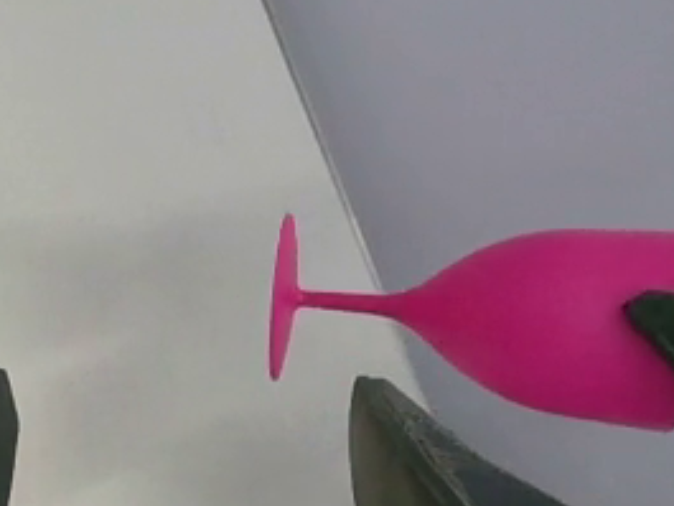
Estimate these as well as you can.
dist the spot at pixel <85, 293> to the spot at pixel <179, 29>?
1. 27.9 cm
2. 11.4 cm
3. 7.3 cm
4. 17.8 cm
1.
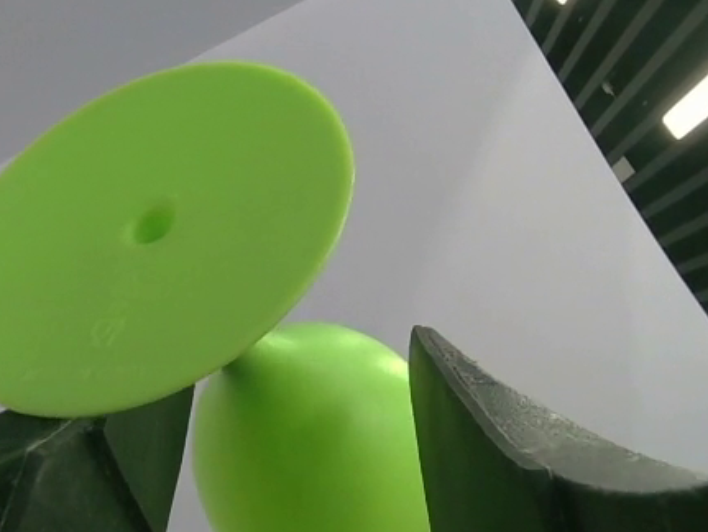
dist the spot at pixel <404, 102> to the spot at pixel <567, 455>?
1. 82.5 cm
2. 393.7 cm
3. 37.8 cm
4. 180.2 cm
1.
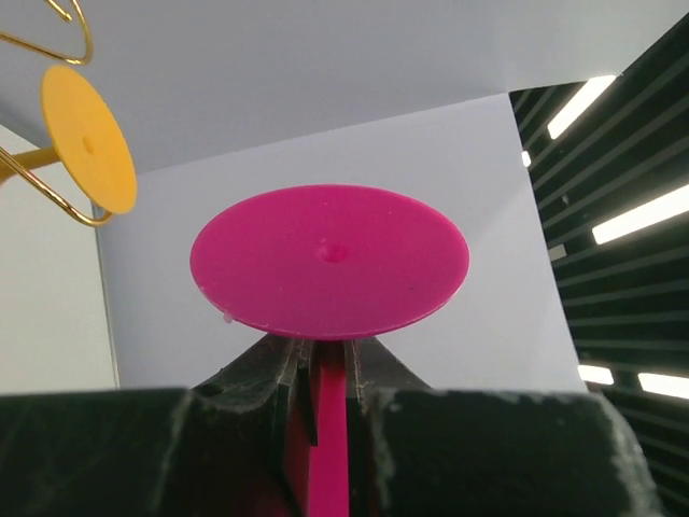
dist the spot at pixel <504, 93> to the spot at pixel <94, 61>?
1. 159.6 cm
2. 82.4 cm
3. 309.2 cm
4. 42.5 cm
2.
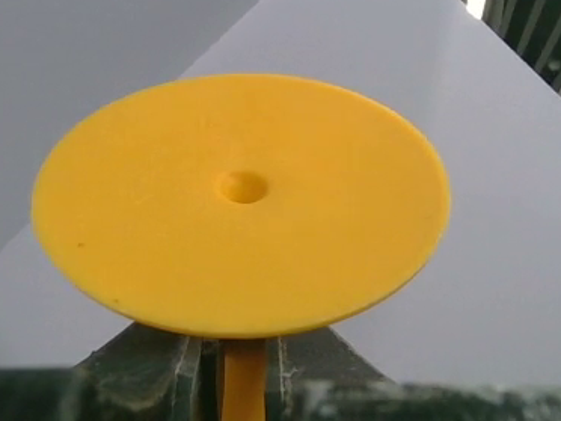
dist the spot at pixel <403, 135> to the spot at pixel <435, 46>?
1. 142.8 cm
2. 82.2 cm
2.
